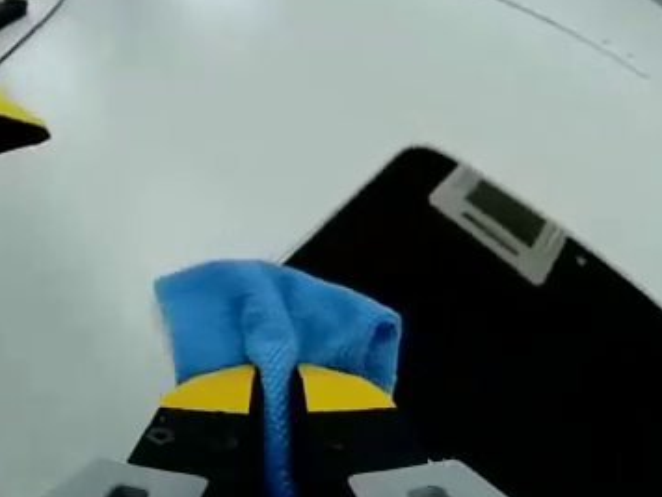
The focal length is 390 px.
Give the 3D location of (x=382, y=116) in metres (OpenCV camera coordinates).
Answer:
(0.032, -0.077, 0.223)

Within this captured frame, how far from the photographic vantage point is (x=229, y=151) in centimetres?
20.1

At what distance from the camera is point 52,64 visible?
258mm

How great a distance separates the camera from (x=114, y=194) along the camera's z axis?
181 millimetres

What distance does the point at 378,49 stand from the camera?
0.880 ft

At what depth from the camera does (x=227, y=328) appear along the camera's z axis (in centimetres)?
12.1

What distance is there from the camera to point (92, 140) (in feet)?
0.666

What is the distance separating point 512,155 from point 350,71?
121mm

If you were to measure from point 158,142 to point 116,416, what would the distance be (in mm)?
151

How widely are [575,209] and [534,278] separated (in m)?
0.064

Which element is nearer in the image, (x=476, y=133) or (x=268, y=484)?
(x=268, y=484)

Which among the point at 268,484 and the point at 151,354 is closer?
the point at 268,484

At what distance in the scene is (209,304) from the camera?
0.127 meters

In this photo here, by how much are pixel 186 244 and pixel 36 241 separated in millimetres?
85

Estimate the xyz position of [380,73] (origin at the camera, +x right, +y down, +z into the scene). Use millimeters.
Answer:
(37, -117, 249)

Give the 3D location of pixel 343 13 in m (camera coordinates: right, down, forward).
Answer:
(0.018, -0.204, 0.303)

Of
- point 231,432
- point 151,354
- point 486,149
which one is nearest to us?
point 231,432

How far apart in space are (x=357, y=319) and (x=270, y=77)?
0.186 metres

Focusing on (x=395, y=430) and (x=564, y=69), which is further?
(x=564, y=69)

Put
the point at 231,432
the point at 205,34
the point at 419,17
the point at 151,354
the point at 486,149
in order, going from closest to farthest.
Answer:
the point at 231,432 → the point at 151,354 → the point at 486,149 → the point at 205,34 → the point at 419,17

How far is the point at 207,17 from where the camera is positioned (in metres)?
0.296

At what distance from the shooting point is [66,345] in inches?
5.32
